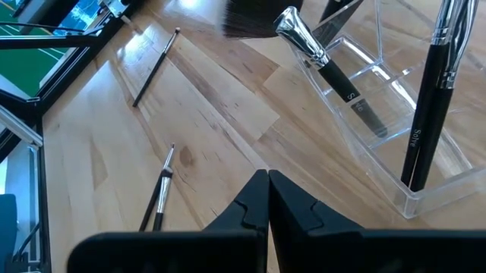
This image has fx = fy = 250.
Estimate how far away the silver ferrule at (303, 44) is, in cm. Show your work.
Real size: about 4.4 cm
Endpoints: (281, 13), (320, 68)
Size in pixels = sqrt((320 - 281)^2 + (68 - 13)^2) = 67 px
Depth = focal length * real size / size in pixels = 250 * 4.4 / 67 = 16.4 cm
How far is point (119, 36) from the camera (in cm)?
54.8
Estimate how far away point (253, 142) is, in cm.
25.7
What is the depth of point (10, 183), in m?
0.512
